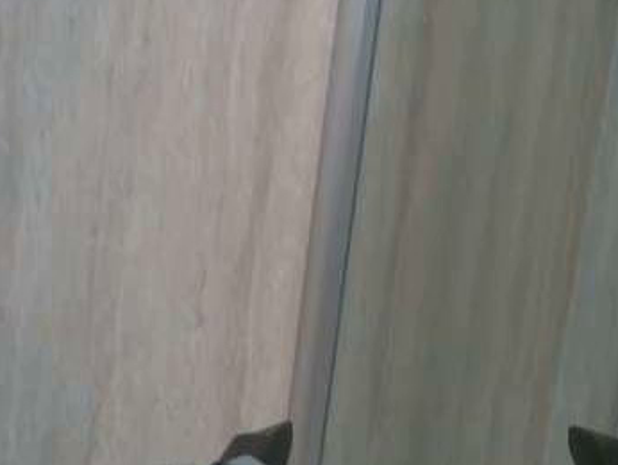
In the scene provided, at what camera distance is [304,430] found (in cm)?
71.0

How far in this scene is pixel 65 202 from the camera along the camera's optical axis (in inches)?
21.05

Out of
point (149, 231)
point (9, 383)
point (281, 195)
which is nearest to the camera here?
point (9, 383)

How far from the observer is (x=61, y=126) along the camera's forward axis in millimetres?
523

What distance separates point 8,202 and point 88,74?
0.101 meters

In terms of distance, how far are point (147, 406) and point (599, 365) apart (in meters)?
0.439

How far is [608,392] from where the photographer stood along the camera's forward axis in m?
0.471

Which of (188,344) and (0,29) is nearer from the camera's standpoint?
(0,29)

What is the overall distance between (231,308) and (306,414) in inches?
5.52

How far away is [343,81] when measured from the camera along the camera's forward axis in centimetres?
68.8

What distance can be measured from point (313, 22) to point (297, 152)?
4.42 inches

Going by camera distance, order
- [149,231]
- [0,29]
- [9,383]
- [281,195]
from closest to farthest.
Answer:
[0,29]
[9,383]
[149,231]
[281,195]

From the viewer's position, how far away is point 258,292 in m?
0.683

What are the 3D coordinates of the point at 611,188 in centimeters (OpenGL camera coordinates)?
(26.8, 3.0, -48.2)

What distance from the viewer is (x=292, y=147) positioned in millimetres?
680

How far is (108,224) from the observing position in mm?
561

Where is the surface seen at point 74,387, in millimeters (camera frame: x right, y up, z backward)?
(-210, -106, -565)

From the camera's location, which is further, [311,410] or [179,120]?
[311,410]

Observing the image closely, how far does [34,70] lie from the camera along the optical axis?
504mm

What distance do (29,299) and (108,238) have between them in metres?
0.073

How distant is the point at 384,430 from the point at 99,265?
33.4cm

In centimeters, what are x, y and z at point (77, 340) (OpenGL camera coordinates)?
(-20.5, -7.3, -56.0)

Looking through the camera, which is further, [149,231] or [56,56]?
[149,231]
